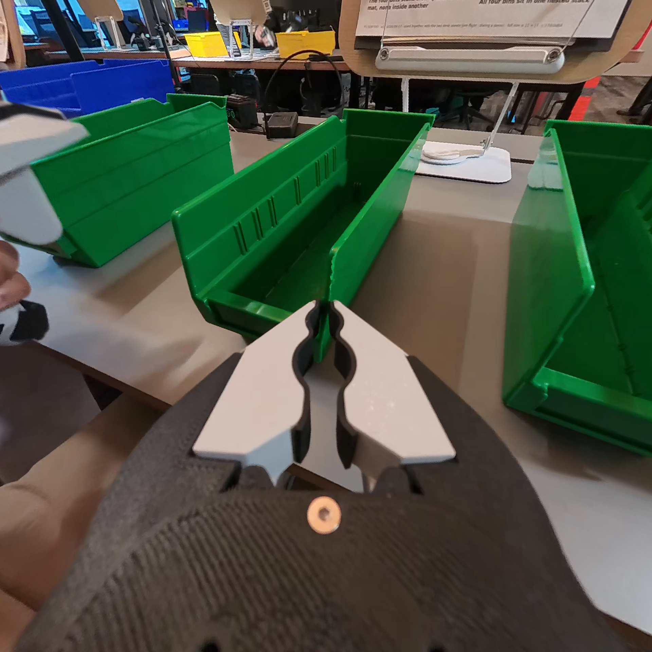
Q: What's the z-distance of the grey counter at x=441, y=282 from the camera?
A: The grey counter at x=441, y=282 sits about 26.9 cm away.
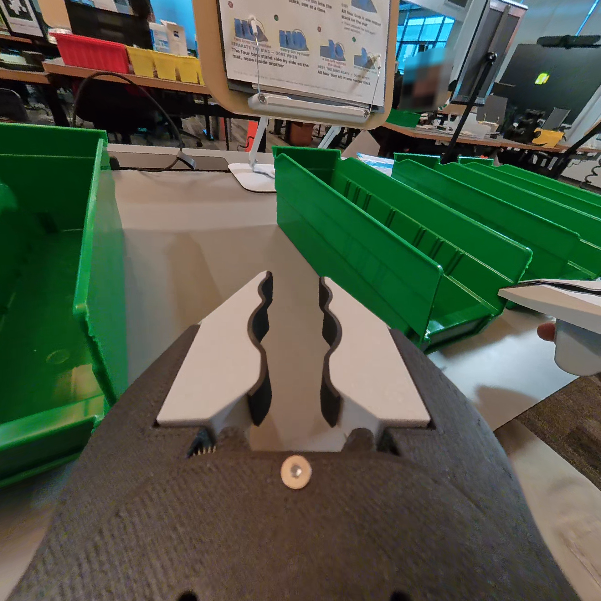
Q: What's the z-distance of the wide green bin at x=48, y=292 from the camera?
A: The wide green bin at x=48, y=292 sits about 22.1 cm away.
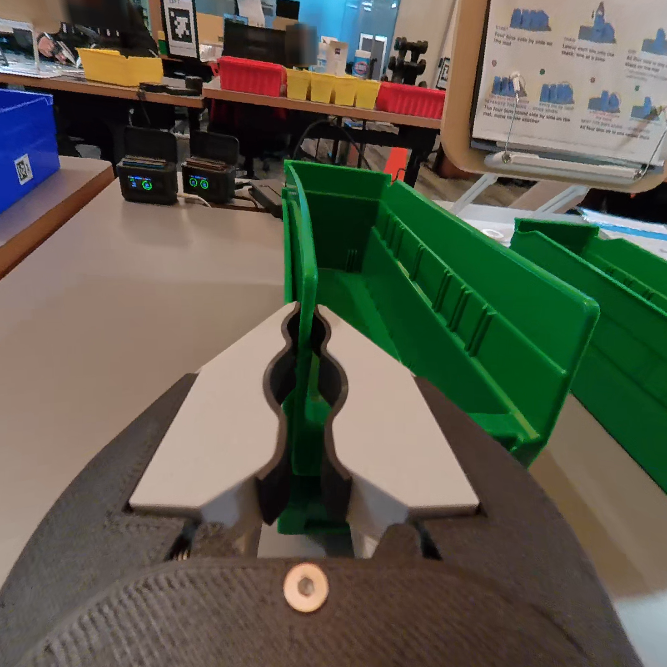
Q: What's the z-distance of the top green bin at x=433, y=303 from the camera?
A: The top green bin at x=433, y=303 sits about 24.0 cm away.
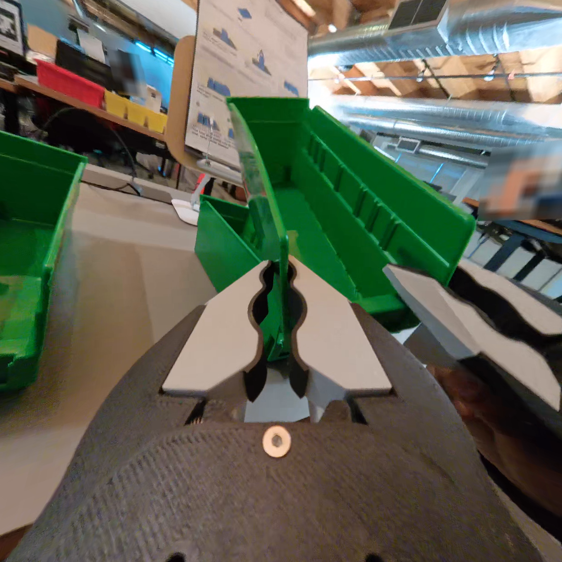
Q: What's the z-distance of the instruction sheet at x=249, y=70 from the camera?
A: The instruction sheet at x=249, y=70 sits about 51.1 cm away.
